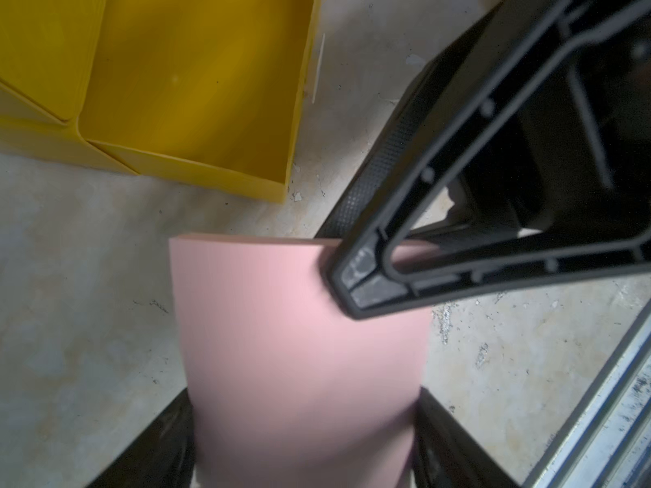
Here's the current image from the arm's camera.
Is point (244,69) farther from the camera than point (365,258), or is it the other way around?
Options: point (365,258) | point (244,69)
point (244,69)

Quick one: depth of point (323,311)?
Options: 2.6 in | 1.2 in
2.6 in

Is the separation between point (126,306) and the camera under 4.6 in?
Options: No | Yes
No

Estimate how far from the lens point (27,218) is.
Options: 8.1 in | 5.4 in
8.1 in

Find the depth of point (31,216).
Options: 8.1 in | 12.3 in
8.1 in

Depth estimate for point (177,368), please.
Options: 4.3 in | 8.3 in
8.3 in

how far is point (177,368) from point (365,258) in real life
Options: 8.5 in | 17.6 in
8.5 in

